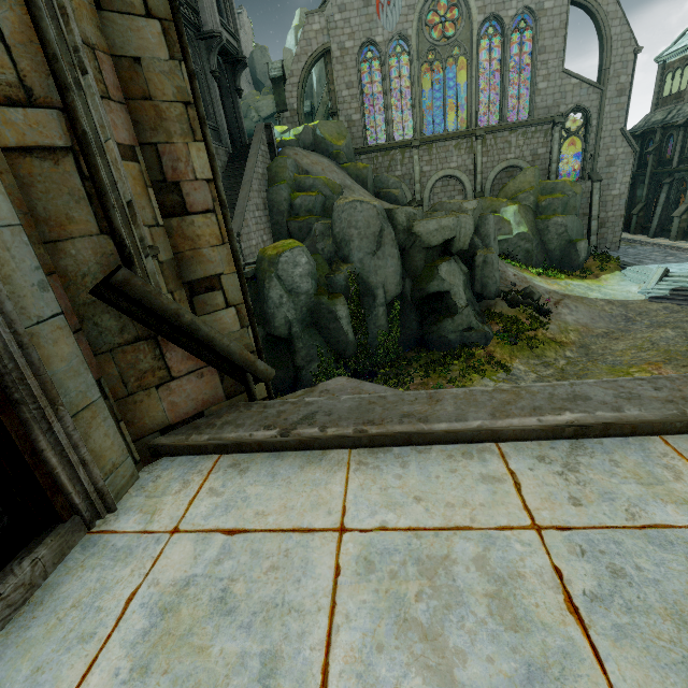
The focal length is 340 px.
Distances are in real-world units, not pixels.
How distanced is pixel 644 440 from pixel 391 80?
6882 centimetres

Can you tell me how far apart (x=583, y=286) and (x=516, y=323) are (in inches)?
340

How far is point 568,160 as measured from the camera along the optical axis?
29.7 m

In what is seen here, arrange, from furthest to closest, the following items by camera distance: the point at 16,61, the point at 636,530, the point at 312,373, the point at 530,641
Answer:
the point at 312,373 > the point at 16,61 > the point at 636,530 > the point at 530,641

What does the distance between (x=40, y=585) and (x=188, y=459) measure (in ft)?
4.23

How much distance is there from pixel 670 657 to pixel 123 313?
13.3ft

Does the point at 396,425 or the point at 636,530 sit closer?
the point at 636,530

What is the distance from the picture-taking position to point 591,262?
85.4ft

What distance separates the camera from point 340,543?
2350mm

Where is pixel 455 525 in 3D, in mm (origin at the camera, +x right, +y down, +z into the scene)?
(764, 1243, 2361)

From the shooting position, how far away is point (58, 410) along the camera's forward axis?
248cm

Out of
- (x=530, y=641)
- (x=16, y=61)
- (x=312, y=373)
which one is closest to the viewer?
(x=530, y=641)

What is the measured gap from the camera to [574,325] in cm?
1920

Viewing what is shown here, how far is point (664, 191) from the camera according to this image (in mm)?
29484

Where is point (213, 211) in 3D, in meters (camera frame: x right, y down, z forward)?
(-1.93, -1.96, 5.07)

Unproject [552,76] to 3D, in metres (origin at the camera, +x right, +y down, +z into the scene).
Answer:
(15.39, -19.77, 25.45)

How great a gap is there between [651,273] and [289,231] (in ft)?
75.9

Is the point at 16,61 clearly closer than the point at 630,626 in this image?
No

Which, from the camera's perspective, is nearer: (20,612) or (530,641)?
(530,641)

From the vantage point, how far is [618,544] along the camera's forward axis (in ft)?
6.88

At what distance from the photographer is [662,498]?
234cm

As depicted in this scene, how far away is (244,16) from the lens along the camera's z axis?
182 ft

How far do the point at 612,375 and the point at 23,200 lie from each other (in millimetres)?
18191
